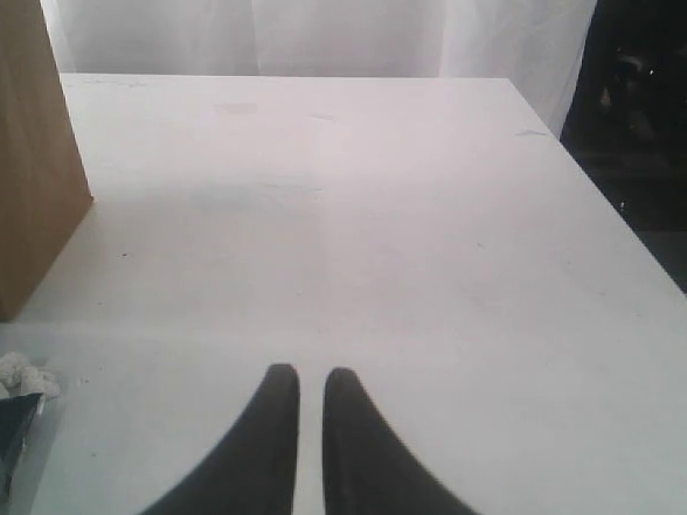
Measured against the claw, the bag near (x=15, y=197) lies left.
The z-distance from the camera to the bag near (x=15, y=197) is 357 millimetres.
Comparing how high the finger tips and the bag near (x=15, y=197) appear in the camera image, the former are lower.
